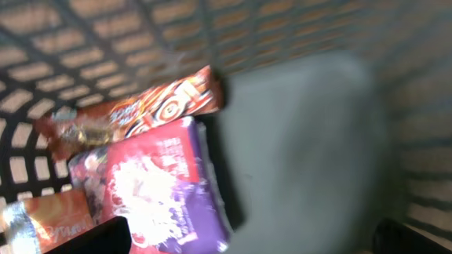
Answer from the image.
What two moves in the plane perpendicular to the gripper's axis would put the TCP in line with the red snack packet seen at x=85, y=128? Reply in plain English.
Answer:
Move 160 mm left and 24 mm down.
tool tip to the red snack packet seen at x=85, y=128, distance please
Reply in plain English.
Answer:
223 mm.
